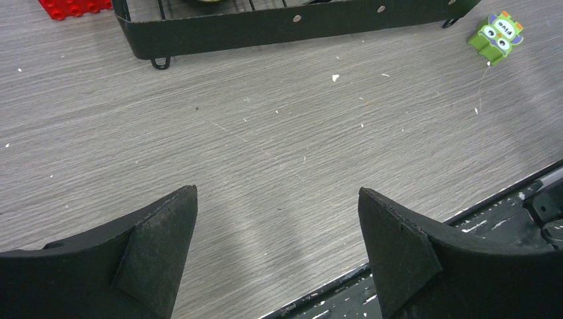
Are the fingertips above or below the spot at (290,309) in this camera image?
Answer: above
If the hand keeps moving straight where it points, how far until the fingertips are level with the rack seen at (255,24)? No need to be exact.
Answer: 18 cm
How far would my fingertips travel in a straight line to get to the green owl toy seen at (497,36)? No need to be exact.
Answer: 40 cm
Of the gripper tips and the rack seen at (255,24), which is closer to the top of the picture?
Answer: the rack seen at (255,24)
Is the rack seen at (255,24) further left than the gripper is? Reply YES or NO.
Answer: YES
